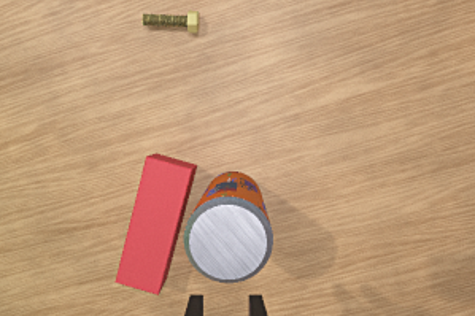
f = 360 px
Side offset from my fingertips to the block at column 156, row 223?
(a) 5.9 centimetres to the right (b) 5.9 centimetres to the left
b

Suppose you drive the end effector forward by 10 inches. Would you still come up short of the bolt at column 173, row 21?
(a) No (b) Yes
a

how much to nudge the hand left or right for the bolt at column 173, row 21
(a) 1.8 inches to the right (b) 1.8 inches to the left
b

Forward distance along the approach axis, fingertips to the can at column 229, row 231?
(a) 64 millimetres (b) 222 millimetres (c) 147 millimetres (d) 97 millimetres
a

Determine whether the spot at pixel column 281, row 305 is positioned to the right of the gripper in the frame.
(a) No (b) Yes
b

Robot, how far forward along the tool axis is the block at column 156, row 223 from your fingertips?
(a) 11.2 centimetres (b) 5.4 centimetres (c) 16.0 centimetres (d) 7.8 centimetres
c

